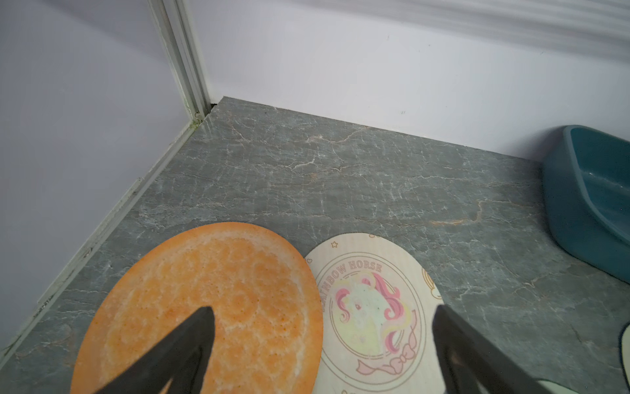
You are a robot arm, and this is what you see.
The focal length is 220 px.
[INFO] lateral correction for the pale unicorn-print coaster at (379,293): 72 mm to the right
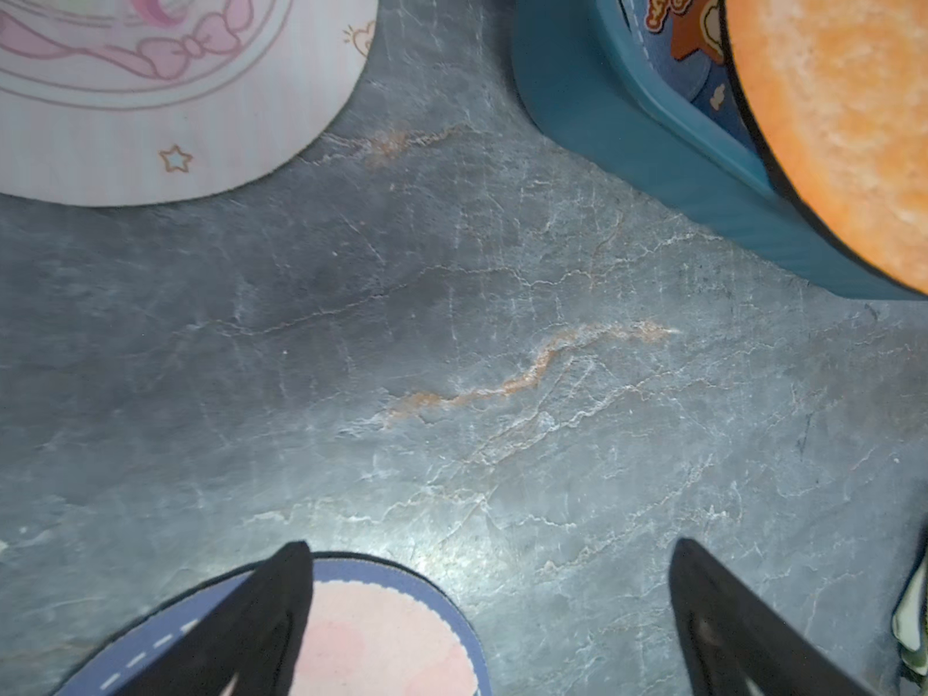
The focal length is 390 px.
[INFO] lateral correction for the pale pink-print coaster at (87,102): 122 mm to the left
